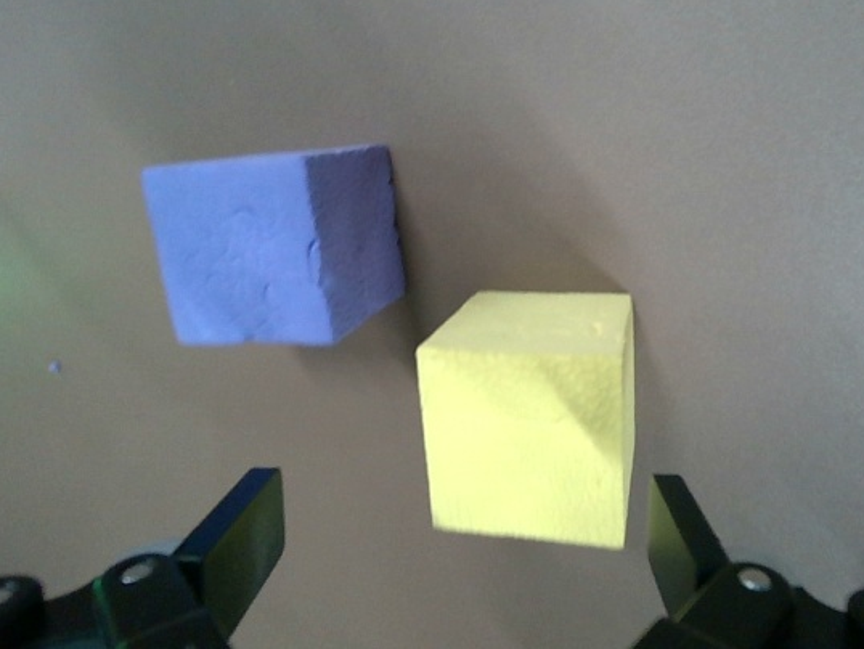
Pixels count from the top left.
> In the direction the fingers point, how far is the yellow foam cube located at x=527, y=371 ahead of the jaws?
10 mm
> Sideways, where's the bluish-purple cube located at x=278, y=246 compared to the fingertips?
Left 58 mm
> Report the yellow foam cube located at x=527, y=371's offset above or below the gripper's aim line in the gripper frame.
Up 34 mm
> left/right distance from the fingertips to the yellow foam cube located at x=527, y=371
Right 16 mm
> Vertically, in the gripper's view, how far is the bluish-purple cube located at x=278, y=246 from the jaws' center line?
Up 67 mm
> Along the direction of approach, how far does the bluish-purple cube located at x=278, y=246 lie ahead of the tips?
27 mm
